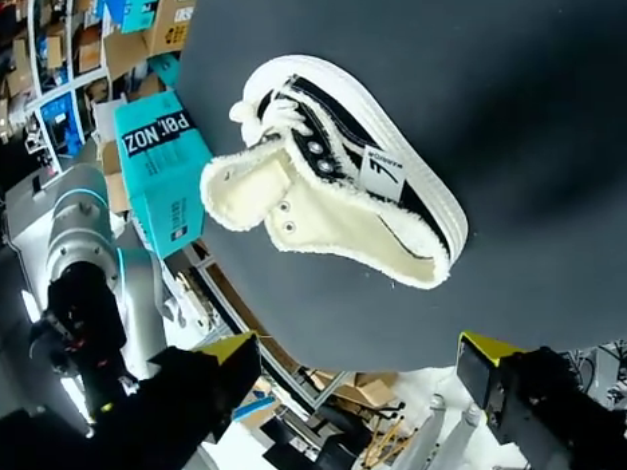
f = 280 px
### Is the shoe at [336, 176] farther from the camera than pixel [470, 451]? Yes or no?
no

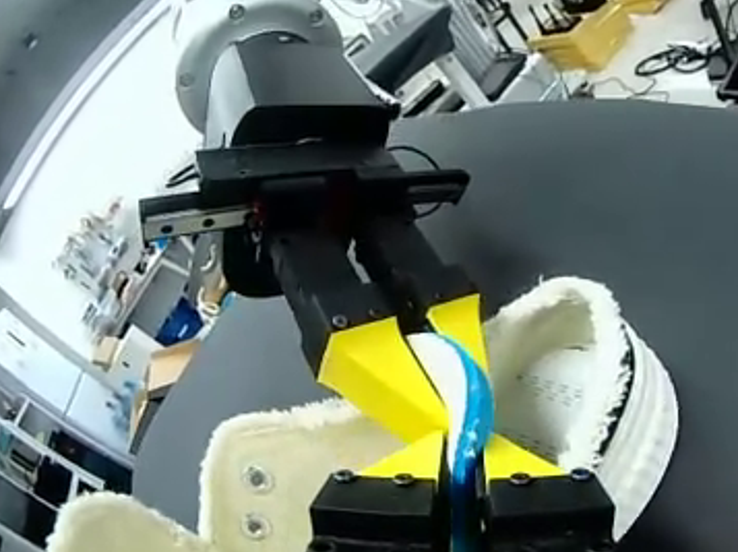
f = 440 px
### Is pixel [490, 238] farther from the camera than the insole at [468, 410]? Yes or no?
yes

